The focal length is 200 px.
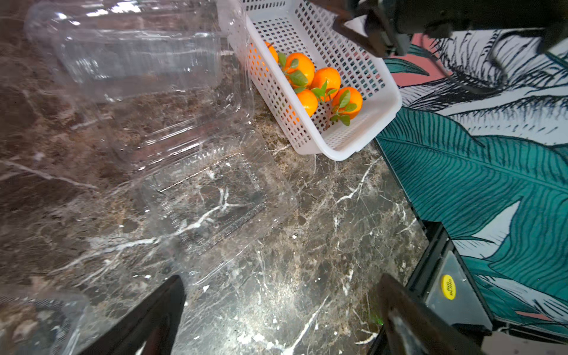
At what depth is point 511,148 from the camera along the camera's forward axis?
1.247 ft

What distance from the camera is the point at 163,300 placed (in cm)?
7.9

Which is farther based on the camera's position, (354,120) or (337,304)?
(354,120)

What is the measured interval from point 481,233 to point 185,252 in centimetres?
64.7

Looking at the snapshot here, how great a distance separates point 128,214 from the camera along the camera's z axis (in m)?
0.24

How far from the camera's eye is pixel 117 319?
217mm

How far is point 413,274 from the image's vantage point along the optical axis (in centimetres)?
44.2

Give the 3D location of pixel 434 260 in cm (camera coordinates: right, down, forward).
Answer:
(38.0, 20.2, 48.4)

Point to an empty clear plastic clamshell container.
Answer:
[203, 203]

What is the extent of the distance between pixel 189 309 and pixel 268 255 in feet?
0.39

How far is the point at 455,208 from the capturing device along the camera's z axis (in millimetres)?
497

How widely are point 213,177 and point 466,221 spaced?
1.973 ft

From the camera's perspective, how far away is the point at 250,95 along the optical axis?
36.7 centimetres

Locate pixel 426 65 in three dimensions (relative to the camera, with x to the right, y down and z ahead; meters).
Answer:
(0.315, -0.214, 0.425)

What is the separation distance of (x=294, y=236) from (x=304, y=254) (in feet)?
0.11

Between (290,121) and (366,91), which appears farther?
(366,91)

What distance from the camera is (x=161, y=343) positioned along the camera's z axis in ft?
0.26

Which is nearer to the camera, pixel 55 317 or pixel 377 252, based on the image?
pixel 55 317
